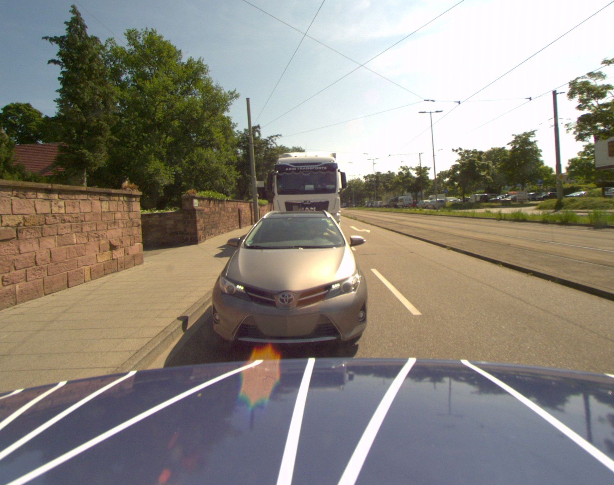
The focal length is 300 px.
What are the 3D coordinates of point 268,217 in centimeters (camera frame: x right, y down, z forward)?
(-419, -288, 3258)

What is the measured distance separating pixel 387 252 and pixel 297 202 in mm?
3570

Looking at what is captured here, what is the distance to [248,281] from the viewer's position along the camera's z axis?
328 cm

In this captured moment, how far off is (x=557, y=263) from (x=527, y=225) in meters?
9.24

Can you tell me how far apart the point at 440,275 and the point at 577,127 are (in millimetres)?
22498

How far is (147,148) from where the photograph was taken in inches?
1004

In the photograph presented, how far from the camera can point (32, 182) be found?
20.2m

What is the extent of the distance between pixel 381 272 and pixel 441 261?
2363 millimetres

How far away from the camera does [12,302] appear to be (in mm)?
4820

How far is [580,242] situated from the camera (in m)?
9.38

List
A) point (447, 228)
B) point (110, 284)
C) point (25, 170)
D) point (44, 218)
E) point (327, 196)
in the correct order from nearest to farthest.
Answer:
point (44, 218), point (110, 284), point (327, 196), point (447, 228), point (25, 170)

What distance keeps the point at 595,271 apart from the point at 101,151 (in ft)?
63.3

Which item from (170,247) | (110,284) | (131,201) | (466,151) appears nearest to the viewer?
(110,284)

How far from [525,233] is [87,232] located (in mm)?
15012

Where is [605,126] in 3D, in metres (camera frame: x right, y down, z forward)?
(20.44, -7.91, 19.24)

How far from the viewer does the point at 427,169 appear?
205 feet

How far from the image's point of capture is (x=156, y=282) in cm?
669

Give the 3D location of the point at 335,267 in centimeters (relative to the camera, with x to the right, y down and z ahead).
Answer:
(33, 28, 353)

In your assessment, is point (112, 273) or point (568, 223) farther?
point (568, 223)

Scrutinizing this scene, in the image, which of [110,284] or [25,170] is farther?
[25,170]

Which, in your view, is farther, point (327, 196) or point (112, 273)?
point (327, 196)

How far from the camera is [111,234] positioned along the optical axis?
7048mm

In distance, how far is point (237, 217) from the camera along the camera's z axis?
19.8 m
